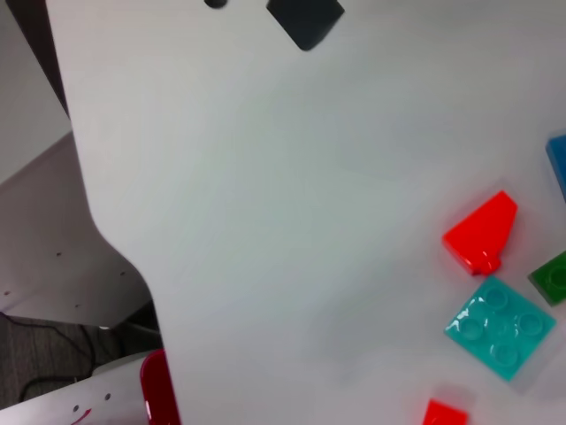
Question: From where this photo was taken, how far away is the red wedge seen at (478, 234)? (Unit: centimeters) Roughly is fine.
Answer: It's roughly 22 cm from the lens.

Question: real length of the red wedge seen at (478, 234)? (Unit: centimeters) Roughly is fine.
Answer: Around 3 cm, longest side.

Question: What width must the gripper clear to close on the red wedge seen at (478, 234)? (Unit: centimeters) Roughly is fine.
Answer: Just about 2 cm.

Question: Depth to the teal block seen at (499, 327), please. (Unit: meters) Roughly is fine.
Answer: Looks like 0.21 m.

